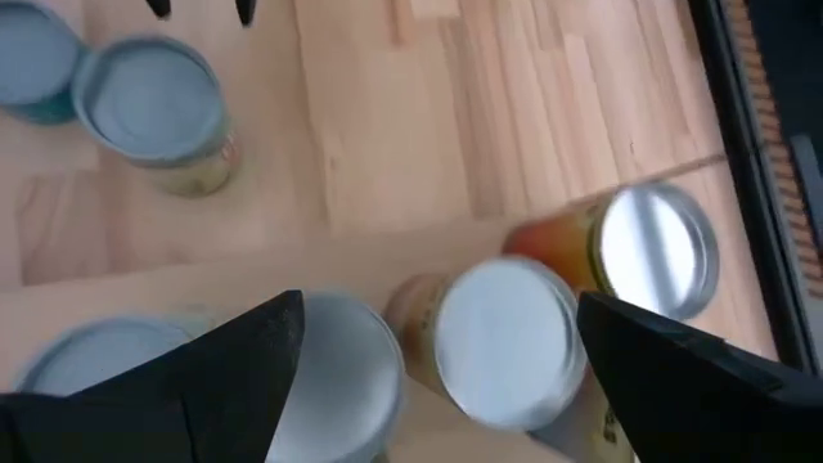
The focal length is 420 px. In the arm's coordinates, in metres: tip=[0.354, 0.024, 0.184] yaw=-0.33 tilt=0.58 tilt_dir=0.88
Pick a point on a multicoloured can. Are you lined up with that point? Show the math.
Multicoloured can: pixel (626, 246)
Spot straight below the gripper: (370, 308)
Offset right in the image ~ 0.103 m
Offset up in the image ~ 0.027 m
Image right, in the arm's axes = (cos(yaw), sin(yaw)) = (cos(-0.33), sin(-0.33)) = (0.946, -0.324)
Image up, in the arm's axes = (-sin(yaw), cos(yaw)) = (0.324, 0.946)
Move = offset right * image right + offset up * image up = 0.103 * (0.946, -0.324) + 0.027 * (0.324, 0.946) = (0.106, -0.008) m
Goal = tip + move = (0.354, 0.024) + (0.106, -0.008) = (0.460, 0.016) m
Length of the move = sqrt(0.106**2 + (-0.008)**2) = 0.106 m
Lined up (within 0.02 m)? 0.106 >= 0.02, so no
